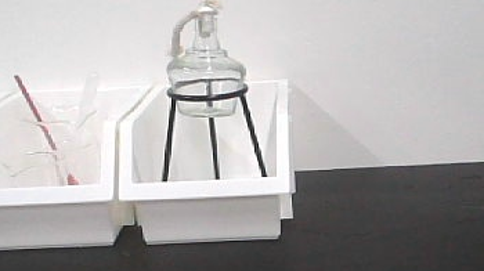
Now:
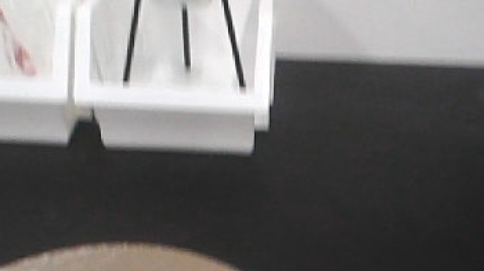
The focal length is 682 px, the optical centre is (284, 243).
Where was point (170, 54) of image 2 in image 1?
[203, 174]
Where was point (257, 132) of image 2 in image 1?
[283, 220]
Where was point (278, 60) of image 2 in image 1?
[297, 170]
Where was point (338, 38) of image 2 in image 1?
[351, 149]
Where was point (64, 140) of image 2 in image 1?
[110, 240]
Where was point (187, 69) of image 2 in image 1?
[217, 179]
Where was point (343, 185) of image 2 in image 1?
[366, 254]
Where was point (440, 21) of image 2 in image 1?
[441, 125]
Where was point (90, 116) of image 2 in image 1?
[133, 222]
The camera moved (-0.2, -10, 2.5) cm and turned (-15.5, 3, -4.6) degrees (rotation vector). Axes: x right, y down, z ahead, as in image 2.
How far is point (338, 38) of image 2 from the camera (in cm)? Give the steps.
Match in image 1: (351, 149)
Lens distortion: small
Without the rotation = (351, 149) rotated by (15.5, -3, 4.6) degrees = (334, -45)
Disparity in y = -45 - 38 = -83 px
Pixels from centre = -45 - 243 = -288 px
Depth = (focal length * move down - pixels from centre * move ahead) / disparity = (682 * (-10) - (-288) * 2.5) / (-83) = (-6820 - (-720)) / (-83) = -6100 / (-83) = 73.5 cm
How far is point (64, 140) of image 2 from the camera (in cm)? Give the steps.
Match in image 1: (110, 240)
Lens distortion: small
Without the rotation = (110, 240) rotated by (15.5, -3, 4.6) degrees = (72, 33)
Disparity in y = 33 - 140 = -107 px
Pixels from centre = 33 - 243 = -210 px
Depth = (focal length * move down - pixels from centre * move ahead) / disparity = (682 * (-10) - (-210) * 2.5) / (-107) = (-6820 - (-525)) / (-107) = -6295 / (-107) = 58.8 cm
